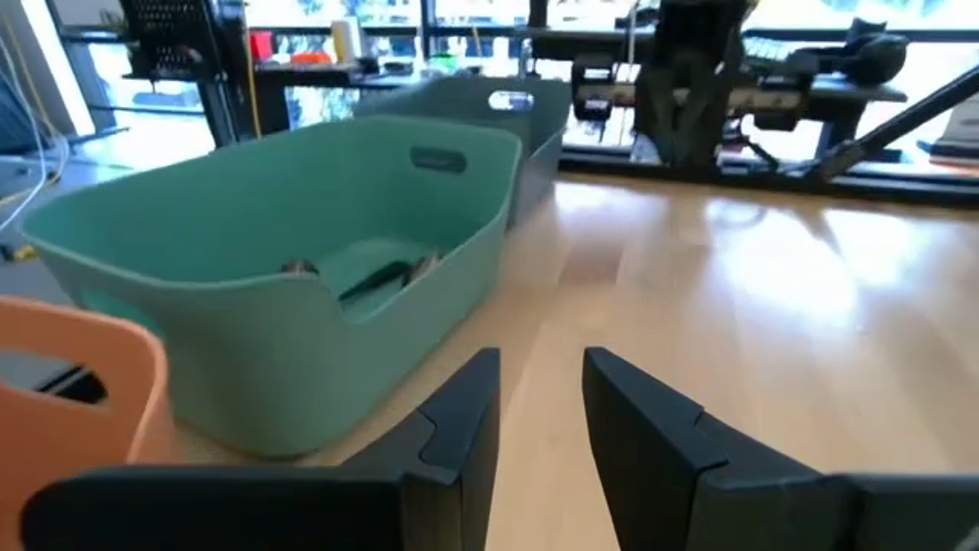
<question>What does the arm have to do, in the gripper's frame, to bring its fingertips to the orange bin at (66,436)? (in inches) Round it. Reply in plain English.</question>
<answer>Should be 7 inches to the left, 3 inches down and 3 inches forward.</answer>
<question>How far to the side of the end effector does the teal bin at (352,193) lie? (in inches) Round it. Tell me briefly.</question>
<answer>Roughly 6 inches to the left.</answer>
<question>remaining end effector advance to the teal bin at (352,193)? (in inches) Round it. Tell me briefly.</question>
<answer>Still 14 inches.</answer>
